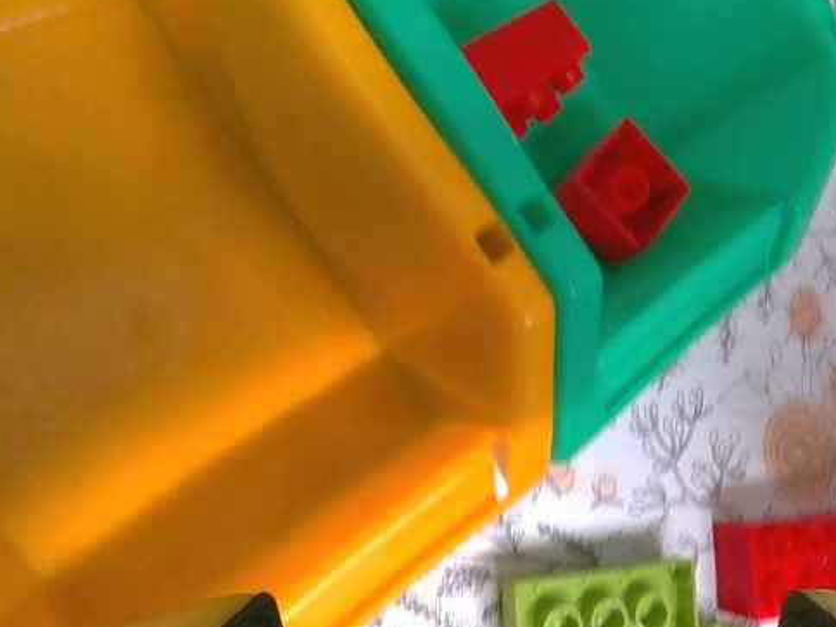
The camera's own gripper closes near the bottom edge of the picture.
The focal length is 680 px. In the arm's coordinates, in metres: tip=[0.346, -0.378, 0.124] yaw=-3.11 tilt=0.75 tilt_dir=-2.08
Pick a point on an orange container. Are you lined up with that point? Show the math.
Orange container: at (220, 308)
Where the gripper would land if lowered vertically: (396, 574)
Offset right in the image ~ -0.042 m
Offset up in the image ~ 0.067 m
Image right, in the arm's axes = (cos(yaw), sin(yaw)) = (cos(-3.11), sin(-3.11)) = (-1.000, -0.032)
Image up, in the arm's axes = (-sin(yaw), cos(yaw)) = (0.032, -1.000)
Move = offset right * image right + offset up * image up = -0.042 * (-1.000, -0.032) + 0.067 * (0.032, -1.000) = (0.044, -0.066) m
New position = tip + move = (0.346, -0.378) + (0.044, -0.066) = (0.390, -0.444) m
Distance to move = sqrt(0.044**2 + (-0.066)**2) = 0.079 m
Lined up (within 0.02 m)? 0.079 >= 0.02, so no
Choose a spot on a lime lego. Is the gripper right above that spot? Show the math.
Lime lego: at (601, 619)
Where the gripper would land if lowered vertically: (396, 574)
Offset right in the image ~ 0.072 m
Offset up in the image ~ -0.020 m
Image right, in the arm's axes = (cos(yaw), sin(yaw)) = (cos(-3.11), sin(-3.11)) = (-1.000, -0.032)
Image up, in the arm's axes = (-sin(yaw), cos(yaw)) = (0.032, -1.000)
Move = offset right * image right + offset up * image up = 0.072 * (-1.000, -0.032) + (-0.020) * (0.032, -1.000) = (-0.073, 0.018) m
New position = tip + move = (0.346, -0.378) + (-0.073, 0.018) = (0.273, -0.360) m
Distance to move = sqrt((-0.073)**2 + 0.018**2) = 0.075 m
Lined up (within 0.02 m)? 0.075 >= 0.02, so no
